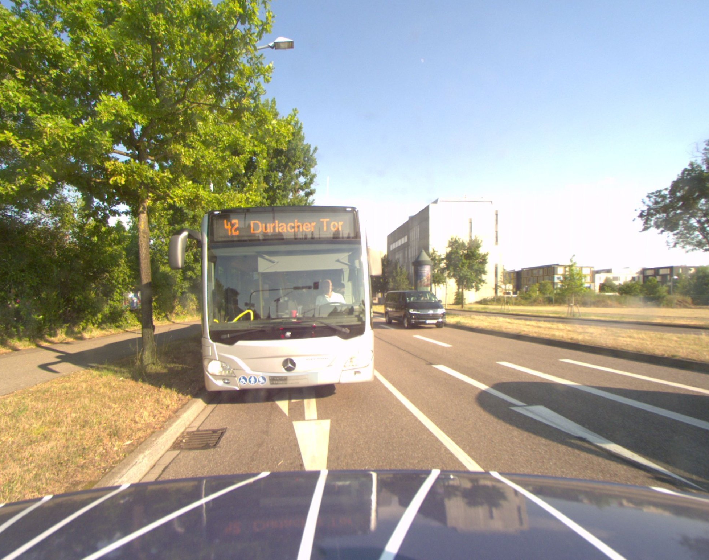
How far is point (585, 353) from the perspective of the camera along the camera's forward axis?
30.4ft

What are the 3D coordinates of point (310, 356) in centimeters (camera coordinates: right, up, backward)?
(-62, -104, -439)

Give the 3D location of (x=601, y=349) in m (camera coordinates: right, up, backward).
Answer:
(6.45, -1.85, -9.26)

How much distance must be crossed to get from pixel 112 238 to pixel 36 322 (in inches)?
189

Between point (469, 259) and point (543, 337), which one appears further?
point (469, 259)

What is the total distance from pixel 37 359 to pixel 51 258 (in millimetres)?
5911

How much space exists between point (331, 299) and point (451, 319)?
54.6 ft

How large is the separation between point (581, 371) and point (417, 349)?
4220 mm

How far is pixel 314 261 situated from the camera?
4902 mm

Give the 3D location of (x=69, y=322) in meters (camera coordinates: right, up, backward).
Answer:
(-10.33, -1.51, -10.90)

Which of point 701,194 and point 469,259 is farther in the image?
point 469,259

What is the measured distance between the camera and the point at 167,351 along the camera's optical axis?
9.28 m

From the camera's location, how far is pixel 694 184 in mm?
19939

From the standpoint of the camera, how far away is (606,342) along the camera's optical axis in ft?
34.9

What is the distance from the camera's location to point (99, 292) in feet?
37.3

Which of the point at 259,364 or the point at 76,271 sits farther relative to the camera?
the point at 76,271

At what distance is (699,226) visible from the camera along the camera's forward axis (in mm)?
21121

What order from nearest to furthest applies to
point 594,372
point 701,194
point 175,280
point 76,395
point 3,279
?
point 175,280
point 76,395
point 594,372
point 3,279
point 701,194

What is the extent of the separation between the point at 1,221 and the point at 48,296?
3.26 m

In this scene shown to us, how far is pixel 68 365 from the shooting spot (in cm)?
703

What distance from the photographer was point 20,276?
8.93 m

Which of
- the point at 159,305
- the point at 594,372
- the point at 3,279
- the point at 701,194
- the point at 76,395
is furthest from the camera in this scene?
the point at 701,194

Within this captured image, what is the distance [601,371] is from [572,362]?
3.52 ft
